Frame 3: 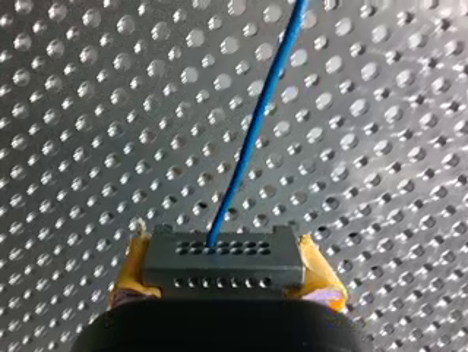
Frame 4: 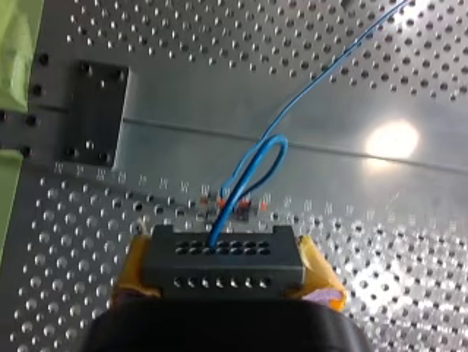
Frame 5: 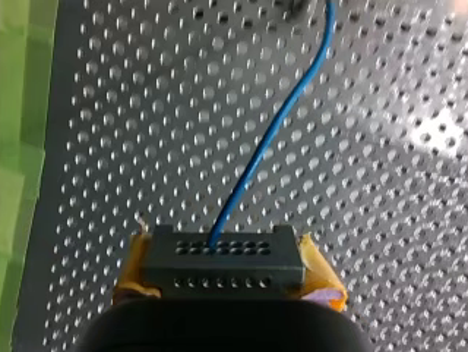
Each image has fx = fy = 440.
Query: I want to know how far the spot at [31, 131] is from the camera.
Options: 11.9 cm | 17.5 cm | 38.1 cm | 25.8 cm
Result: 38.1 cm
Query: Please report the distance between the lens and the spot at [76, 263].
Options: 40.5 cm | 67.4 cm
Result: 40.5 cm
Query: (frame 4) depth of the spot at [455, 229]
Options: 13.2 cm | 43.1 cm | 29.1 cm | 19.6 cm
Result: 43.1 cm
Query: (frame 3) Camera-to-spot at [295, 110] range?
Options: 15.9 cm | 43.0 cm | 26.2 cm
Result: 26.2 cm
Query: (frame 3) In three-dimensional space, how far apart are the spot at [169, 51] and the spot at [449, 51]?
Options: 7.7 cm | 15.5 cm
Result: 15.5 cm
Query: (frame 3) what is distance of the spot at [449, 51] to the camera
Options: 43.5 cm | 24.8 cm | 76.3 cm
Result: 24.8 cm
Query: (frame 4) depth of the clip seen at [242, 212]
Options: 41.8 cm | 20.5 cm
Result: 41.8 cm
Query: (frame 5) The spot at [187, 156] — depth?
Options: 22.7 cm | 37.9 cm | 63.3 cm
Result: 37.9 cm
